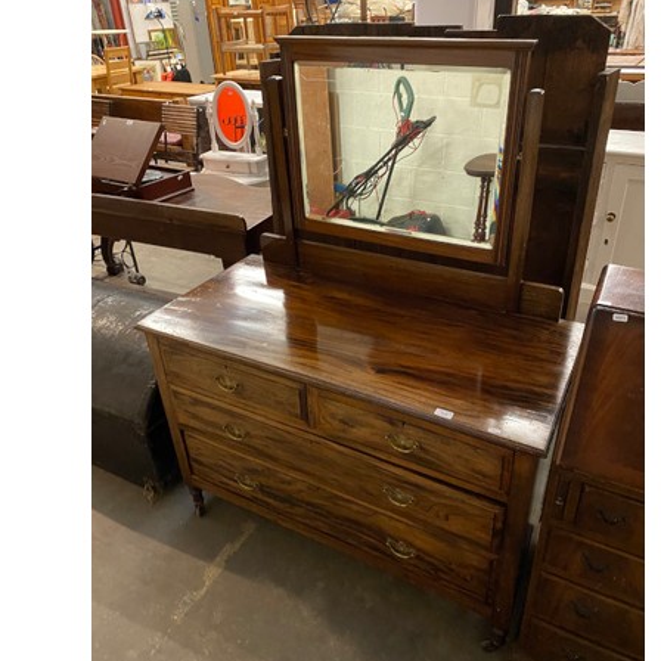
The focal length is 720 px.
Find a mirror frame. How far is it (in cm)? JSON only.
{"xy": [416, 56], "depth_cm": 181.0}
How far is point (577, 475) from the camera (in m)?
1.54
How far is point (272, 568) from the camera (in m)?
2.33
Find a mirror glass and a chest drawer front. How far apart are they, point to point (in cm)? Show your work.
Mirror glass: pixel (403, 148), depth ~ 198.3 cm
Chest drawer front: pixel (350, 474), depth ~ 197.7 cm
Difference across the image ~ 91.5 cm
Depth difference = 198.3 - 197.7 = 0.6 cm
Distance = sqrt(difference across the image**2 + depth difference**2) = sqrt(91.5**2 + 0.6**2) = 91.5 cm
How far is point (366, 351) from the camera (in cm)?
186.4
